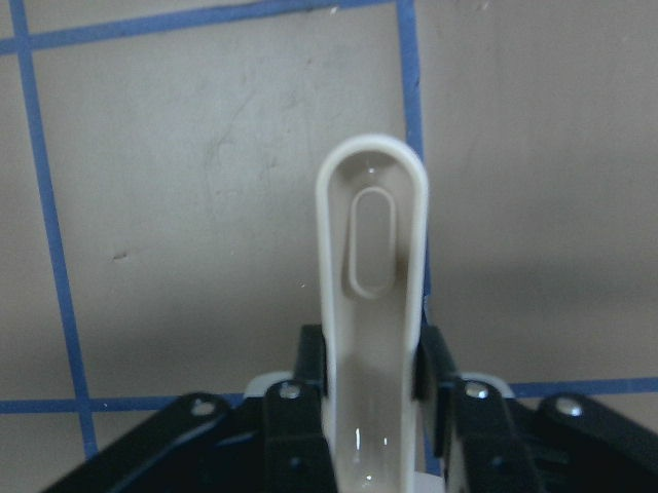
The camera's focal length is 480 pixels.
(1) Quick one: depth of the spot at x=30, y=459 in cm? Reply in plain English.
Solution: Roughly 34.2 cm.
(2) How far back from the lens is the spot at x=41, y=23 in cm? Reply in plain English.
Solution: It's 31.3 cm away.
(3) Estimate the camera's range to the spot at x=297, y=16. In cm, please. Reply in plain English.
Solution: The depth is 30.0 cm.
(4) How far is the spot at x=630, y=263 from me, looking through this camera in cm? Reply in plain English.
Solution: Looks like 30.0 cm.
